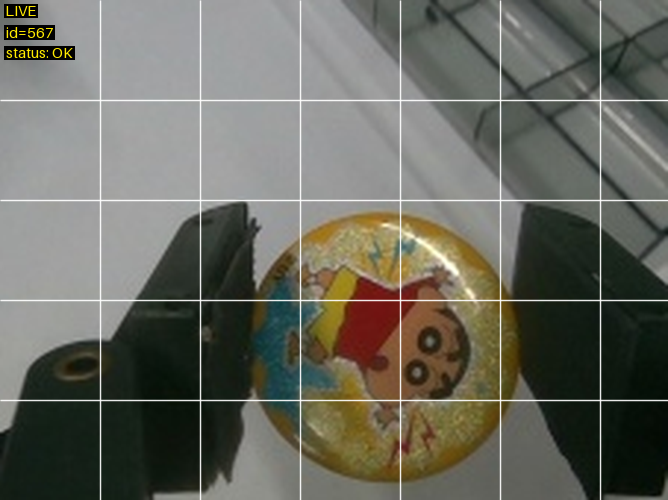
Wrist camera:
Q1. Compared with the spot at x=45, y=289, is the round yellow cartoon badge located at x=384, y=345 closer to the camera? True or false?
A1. true

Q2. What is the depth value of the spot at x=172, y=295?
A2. 73 millimetres

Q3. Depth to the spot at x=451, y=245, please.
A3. 91 millimetres

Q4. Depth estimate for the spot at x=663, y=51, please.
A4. 225 millimetres

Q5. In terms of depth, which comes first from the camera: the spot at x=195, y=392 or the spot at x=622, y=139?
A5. the spot at x=195, y=392

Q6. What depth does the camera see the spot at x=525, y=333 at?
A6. 92 millimetres

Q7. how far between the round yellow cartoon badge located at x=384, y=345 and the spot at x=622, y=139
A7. 168 millimetres

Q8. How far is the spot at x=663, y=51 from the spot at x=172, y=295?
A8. 217 millimetres

